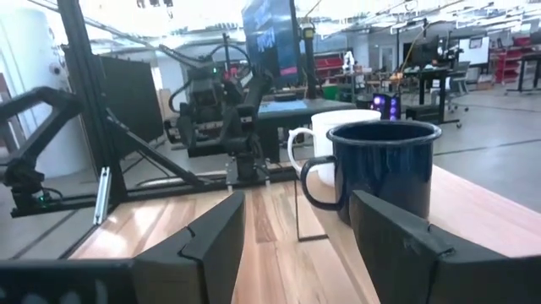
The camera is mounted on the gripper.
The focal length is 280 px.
Q1. Answer right or left: which side of the gripper is the navy mug at (382, 148) on in the image? Return JSON.
A1. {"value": "right"}

Q2. which way do i move the gripper sideways to get away from the white mug at (325, 121)? Return JSON.
A2. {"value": "left"}

Q3. Does sliding the navy mug at (382, 148) across to the white mug at (325, 121) bring it closer to the camera or take it farther from the camera? Return JSON.
A3. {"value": "farther"}

